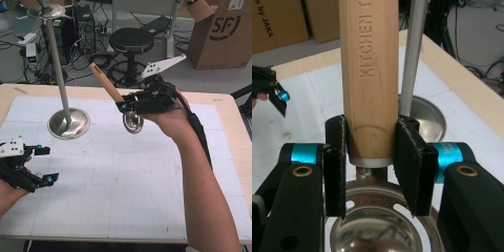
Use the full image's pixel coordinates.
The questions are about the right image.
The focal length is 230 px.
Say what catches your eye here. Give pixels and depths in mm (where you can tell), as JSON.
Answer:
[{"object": "shiny bowl", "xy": [381, 232]}, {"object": "handle", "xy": [367, 73], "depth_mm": 91}]

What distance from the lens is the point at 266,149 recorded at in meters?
0.387

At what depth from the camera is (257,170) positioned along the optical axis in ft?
1.178

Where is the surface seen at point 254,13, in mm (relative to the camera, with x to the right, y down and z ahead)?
(-899, -828, 1551)

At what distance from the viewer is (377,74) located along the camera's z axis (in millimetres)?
92

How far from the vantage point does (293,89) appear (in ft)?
1.617

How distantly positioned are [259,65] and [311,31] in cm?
55.4

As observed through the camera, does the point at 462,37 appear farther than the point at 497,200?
Yes

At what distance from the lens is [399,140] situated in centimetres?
9.5

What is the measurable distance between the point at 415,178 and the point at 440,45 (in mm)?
1460

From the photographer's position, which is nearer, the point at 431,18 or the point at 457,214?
the point at 457,214

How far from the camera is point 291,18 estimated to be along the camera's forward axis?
66.78 inches

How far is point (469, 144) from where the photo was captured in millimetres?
396

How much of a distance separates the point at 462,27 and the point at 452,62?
5.186 feet

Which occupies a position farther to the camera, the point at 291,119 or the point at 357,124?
the point at 291,119

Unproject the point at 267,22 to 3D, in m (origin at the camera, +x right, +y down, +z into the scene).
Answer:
(-0.843, -0.791, 1.634)

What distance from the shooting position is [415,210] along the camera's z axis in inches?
3.14

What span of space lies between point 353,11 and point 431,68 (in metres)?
0.495
